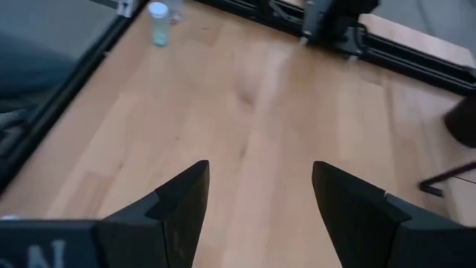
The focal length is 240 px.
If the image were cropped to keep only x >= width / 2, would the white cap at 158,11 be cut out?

yes

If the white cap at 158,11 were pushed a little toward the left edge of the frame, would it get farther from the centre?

yes

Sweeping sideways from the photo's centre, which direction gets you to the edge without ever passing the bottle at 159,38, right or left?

right

